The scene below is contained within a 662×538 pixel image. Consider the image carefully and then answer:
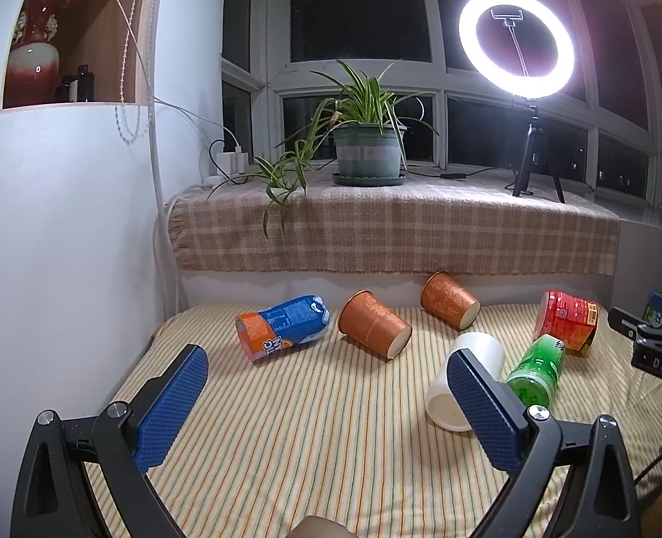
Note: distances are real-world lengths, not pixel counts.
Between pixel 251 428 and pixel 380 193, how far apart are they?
0.368 metres

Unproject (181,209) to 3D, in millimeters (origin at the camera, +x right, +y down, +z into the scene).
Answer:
(-266, -106, 465)

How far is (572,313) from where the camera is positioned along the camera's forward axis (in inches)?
12.03

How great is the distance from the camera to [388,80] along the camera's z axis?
94.8 cm

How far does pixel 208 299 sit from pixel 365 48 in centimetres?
108.1

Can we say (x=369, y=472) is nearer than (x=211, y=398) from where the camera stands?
Yes

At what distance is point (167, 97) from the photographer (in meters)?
0.425

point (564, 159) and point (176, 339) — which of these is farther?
point (564, 159)

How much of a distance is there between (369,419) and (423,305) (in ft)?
0.762

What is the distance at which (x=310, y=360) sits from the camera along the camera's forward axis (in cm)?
37.8

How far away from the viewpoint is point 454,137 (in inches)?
40.62

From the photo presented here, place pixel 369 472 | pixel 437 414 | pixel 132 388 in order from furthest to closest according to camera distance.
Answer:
pixel 132 388 → pixel 437 414 → pixel 369 472

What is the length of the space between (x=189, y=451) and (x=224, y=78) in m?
0.927

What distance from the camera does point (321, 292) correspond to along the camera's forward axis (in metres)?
0.505

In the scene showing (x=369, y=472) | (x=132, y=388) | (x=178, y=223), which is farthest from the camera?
(x=178, y=223)

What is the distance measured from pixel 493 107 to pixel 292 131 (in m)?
0.869

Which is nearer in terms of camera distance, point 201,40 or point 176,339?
point 176,339

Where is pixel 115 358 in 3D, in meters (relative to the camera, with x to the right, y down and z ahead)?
(-0.336, 0.140, 0.350)

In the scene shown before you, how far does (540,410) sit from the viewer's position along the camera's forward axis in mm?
63

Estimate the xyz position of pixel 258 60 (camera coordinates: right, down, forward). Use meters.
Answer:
(-0.282, -0.818, 0.908)

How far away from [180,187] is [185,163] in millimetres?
56

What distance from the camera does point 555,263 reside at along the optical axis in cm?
43.5

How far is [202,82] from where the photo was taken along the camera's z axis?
21.14 inches
